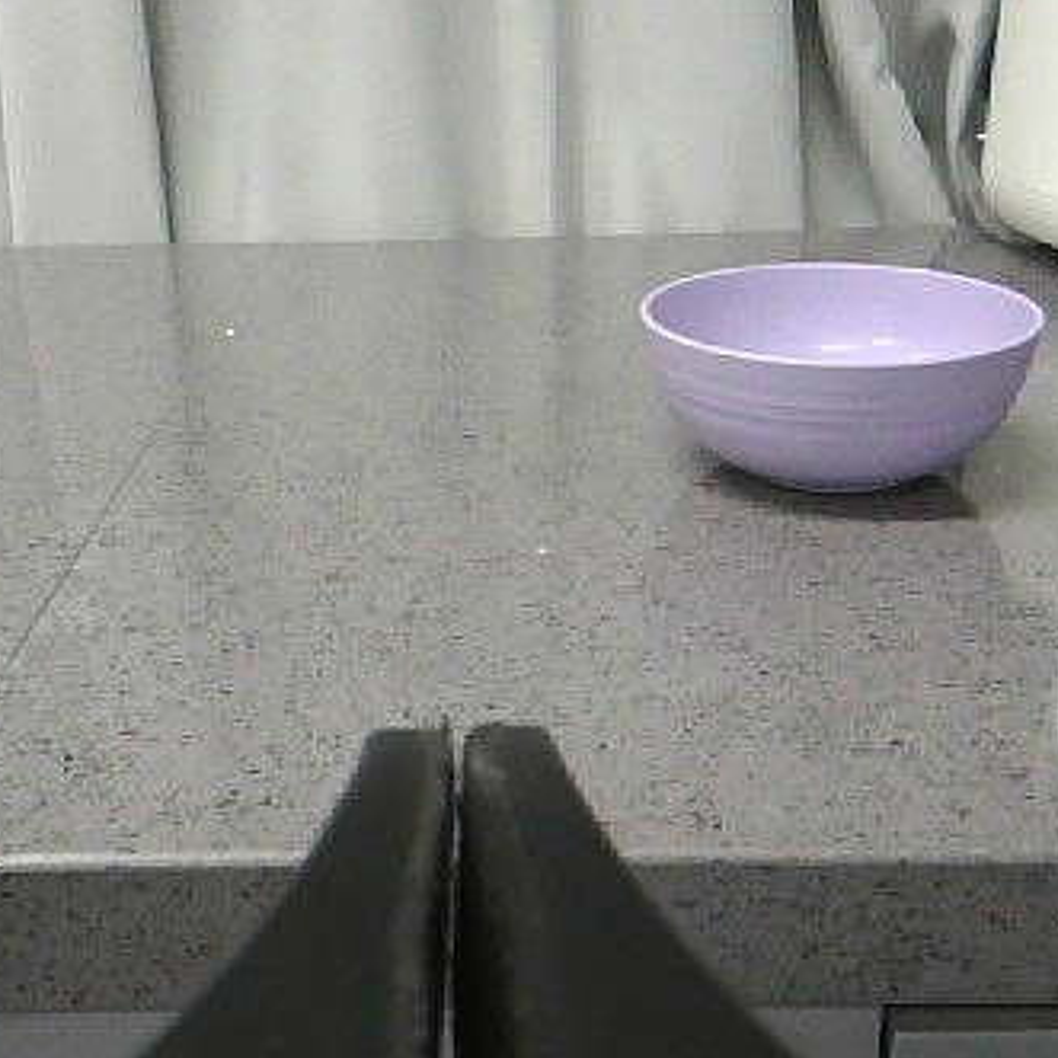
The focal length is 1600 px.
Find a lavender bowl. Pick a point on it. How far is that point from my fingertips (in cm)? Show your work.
Where the fingertips would meet: pixel (463, 851), depth ~ 12.0 cm
Lavender bowl: pixel (829, 378), depth ~ 49.4 cm
Forward = object depth - fingertip depth = 49.4 - 12.0 = 37.4 cm
Right of the fingertips ~ 11.3 cm
Down from the fingertips ~ -5.2 cm
Straight-line distance = sqrt(forward**2 + right**2 + down**2) = sqrt(37.4**2 + 11.3**2 + (-5.2)**2) = 39.4 cm
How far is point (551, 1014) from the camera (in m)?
0.080
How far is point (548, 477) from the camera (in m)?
0.573
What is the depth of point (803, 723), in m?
0.404
